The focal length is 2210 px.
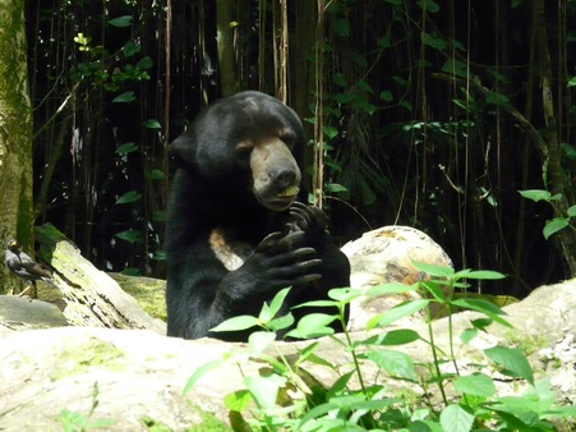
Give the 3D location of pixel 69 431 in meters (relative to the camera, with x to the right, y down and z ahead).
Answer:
(-0.39, 0.39, 4.00)

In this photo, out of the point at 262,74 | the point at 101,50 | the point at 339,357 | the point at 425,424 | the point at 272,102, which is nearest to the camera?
the point at 425,424

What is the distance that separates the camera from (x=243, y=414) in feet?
14.8

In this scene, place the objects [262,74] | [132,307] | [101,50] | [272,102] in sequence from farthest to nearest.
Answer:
[101,50], [262,74], [132,307], [272,102]

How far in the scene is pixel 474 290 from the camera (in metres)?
18.2

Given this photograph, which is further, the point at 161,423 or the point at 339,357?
the point at 339,357

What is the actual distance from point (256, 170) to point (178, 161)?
782 mm

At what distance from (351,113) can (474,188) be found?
1.09 m

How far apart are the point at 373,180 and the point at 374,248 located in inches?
218

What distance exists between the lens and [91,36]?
17.3 m

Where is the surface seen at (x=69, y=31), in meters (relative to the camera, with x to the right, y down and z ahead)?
(-1.71, -1.44, 17.31)

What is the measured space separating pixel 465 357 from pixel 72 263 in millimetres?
6437

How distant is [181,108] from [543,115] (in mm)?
2839

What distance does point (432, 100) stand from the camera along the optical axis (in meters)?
16.9

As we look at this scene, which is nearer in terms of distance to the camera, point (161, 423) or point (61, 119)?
point (161, 423)

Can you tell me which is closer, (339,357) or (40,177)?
(339,357)

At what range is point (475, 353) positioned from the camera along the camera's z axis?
5509 mm

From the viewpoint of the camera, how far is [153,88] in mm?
17428

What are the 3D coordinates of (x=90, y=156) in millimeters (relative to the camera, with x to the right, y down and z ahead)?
(-1554, -466, 17361)

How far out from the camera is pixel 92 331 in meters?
5.12

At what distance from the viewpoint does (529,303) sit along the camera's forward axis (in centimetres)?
603

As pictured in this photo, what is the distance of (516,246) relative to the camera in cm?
1653

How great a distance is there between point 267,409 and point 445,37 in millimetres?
12614
